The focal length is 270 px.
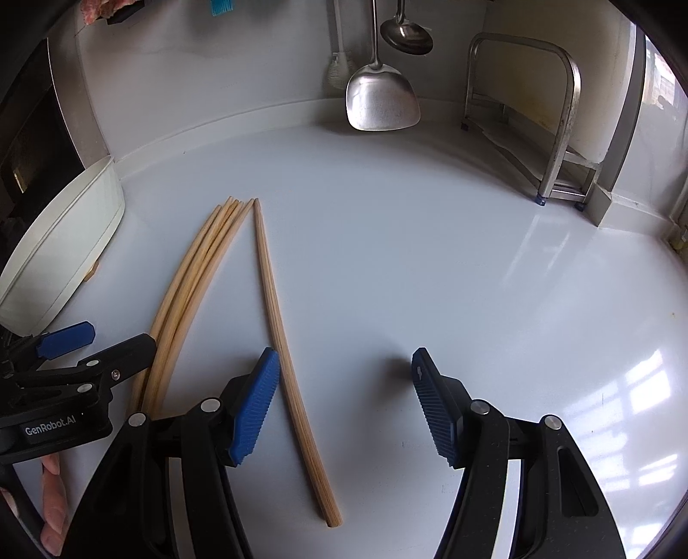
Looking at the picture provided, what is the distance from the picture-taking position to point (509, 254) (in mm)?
162

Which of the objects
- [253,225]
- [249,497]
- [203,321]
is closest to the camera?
[249,497]

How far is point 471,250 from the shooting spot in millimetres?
166

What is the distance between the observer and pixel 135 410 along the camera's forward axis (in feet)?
0.346

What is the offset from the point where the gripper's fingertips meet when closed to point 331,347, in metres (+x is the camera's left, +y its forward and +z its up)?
(0.008, 0.003, 0.009)

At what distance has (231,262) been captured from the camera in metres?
0.174

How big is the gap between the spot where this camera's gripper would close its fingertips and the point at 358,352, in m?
0.009

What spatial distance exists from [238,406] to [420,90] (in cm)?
43.7

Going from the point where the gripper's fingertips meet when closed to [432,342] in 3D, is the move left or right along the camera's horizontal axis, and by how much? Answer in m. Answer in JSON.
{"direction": "right", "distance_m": 0.044}

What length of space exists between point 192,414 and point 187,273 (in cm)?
12.8

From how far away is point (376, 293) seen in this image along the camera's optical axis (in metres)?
0.150

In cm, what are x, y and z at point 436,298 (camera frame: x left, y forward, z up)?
(-5.2, 14.5, -0.3)

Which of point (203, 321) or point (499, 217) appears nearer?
point (203, 321)

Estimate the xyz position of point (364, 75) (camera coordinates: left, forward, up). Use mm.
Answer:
(-24, 241, 265)

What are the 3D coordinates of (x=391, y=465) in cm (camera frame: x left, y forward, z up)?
(-2.0, 9.5, -7.4)

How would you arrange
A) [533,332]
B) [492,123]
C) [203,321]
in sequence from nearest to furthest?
[533,332], [203,321], [492,123]

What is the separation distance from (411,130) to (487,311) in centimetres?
29.1

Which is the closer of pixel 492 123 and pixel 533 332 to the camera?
pixel 533 332

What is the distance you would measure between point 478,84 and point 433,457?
0.437 meters

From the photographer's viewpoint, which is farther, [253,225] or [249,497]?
[253,225]

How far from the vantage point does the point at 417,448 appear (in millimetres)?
98

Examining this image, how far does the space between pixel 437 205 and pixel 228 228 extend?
17.0 cm

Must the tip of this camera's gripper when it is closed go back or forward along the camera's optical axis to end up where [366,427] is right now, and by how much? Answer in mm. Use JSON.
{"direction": "back", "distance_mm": 23}

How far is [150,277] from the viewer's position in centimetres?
17.3

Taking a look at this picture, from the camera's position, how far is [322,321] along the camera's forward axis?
0.141 meters

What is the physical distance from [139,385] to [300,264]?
0.426ft

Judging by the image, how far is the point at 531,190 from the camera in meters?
0.215
